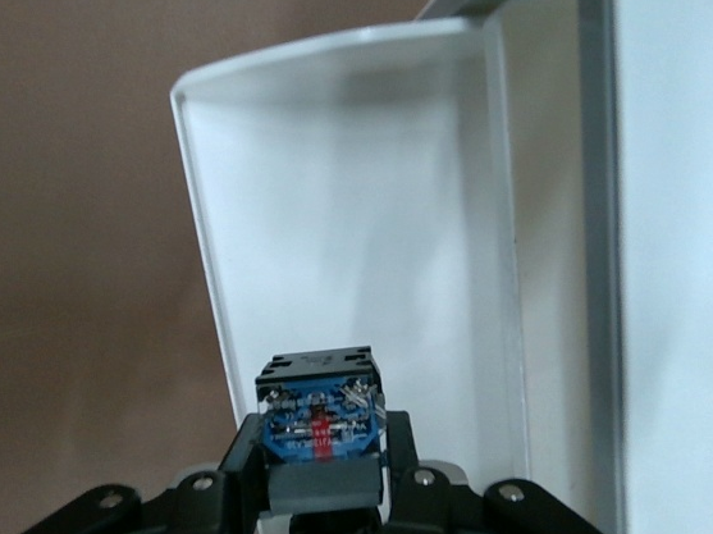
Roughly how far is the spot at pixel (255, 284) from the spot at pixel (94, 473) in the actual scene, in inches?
10.9 in
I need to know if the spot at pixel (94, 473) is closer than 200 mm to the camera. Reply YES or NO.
NO
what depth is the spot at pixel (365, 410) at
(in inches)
5.5 in
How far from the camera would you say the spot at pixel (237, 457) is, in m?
0.131 m
